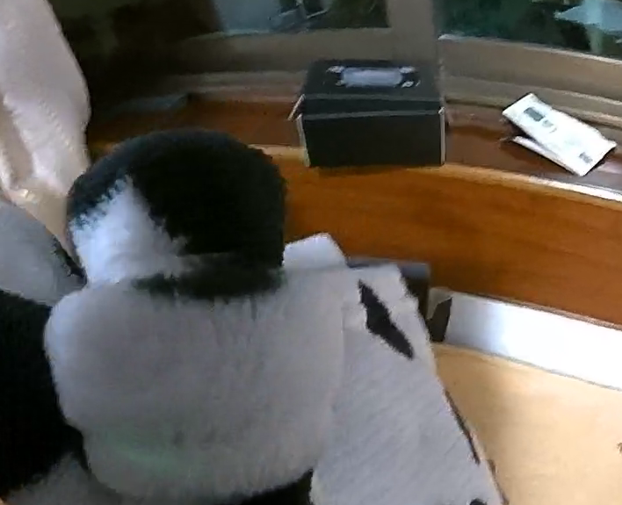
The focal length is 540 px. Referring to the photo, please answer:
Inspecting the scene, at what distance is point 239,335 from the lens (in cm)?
6.6

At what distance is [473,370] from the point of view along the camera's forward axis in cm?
45.8

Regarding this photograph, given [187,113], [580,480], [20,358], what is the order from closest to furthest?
[20,358] → [580,480] → [187,113]

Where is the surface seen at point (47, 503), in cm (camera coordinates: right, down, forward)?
(-3.5, 3.5, 6.2)

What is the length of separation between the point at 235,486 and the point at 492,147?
1.313 feet

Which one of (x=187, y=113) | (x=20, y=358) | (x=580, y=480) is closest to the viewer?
(x=20, y=358)

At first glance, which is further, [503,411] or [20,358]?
[503,411]

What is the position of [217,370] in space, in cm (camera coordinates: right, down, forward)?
(-1.1, 1.5, 6.5)

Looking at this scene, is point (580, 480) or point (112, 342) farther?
point (580, 480)

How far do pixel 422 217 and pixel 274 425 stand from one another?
362mm

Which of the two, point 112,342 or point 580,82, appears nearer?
point 112,342

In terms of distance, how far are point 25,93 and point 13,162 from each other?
0.239ft

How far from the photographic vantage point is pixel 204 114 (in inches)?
20.86

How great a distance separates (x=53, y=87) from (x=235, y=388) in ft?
1.694

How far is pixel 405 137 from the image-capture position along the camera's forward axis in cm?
37.8

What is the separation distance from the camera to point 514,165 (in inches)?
15.41

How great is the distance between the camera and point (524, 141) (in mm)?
410

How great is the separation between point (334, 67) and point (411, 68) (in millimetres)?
67

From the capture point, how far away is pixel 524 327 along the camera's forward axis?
437mm

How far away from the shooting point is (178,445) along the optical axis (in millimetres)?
63

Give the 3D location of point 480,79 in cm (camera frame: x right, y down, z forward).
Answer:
(16.2, -15.7, 46.4)

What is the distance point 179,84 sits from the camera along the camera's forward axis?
57.1 cm
